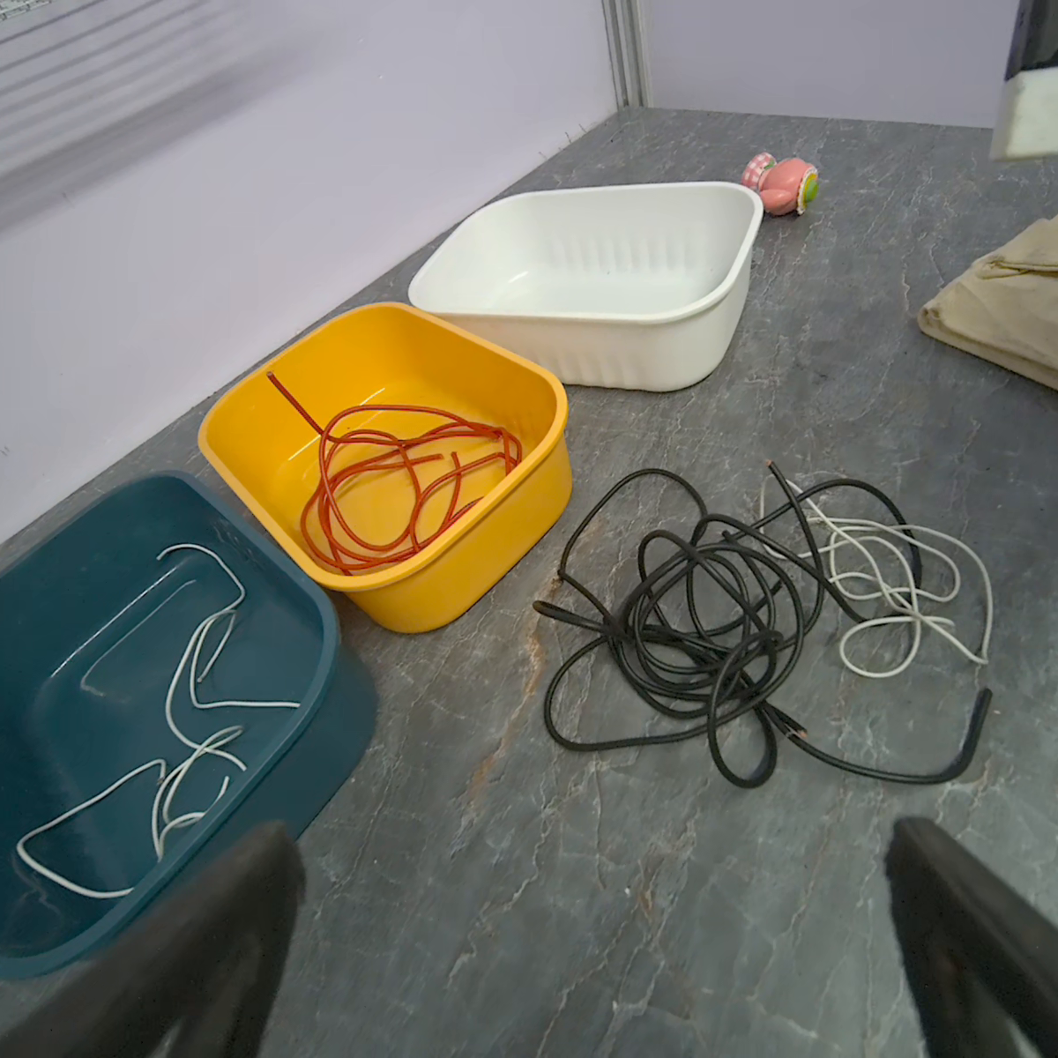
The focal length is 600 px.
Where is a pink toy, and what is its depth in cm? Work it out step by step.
Position in the image: (783, 182)
Edges: (742, 179), (816, 191)
Size in the image = sqrt((816 - 742)**2 + (191 - 179)**2) = 75 px
Real size ~ 6.3 cm
Distance = focal length * real size / size in the image = 600 * 6.3 / 75 = 50.4 cm
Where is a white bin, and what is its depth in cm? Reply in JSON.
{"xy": [600, 280], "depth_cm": 51.2}
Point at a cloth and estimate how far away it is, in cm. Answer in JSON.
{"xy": [1036, 310], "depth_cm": 36.3}
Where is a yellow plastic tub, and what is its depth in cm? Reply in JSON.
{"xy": [383, 354], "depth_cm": 45.9}
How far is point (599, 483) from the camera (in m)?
0.371
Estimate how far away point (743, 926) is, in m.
0.219
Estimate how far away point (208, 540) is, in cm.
39.5
